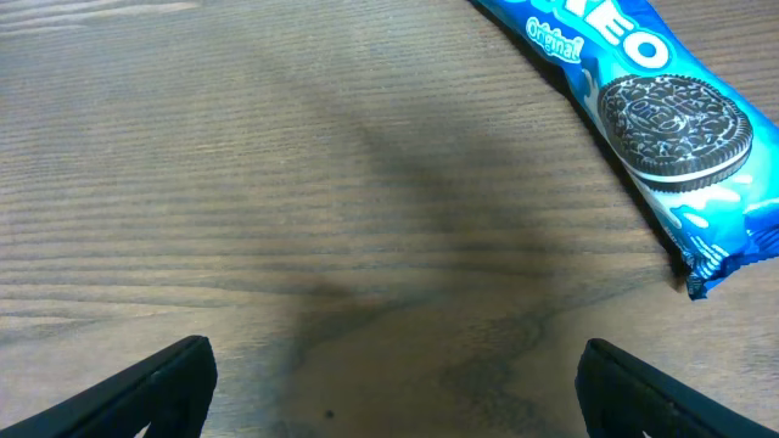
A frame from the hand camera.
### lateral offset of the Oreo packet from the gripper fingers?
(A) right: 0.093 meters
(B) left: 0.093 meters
A

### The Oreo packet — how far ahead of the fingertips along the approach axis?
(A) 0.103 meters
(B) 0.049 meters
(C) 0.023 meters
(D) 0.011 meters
B

